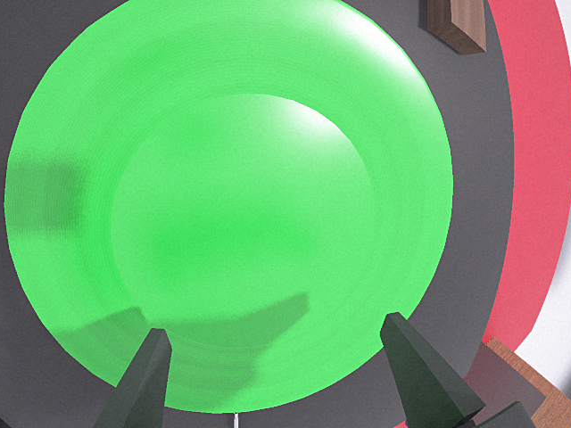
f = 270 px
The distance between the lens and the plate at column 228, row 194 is 13.1 cm.
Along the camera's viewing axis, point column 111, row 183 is 10.9 cm out.
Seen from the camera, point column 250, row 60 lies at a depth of 11.0 cm.
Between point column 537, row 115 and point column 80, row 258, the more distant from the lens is point column 537, row 115.
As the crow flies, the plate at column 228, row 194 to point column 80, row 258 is 8.7 cm.
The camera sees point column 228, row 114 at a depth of 11.9 cm.
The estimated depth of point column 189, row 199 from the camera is 12.5 cm.
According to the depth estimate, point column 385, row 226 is 16.6 cm from the camera.
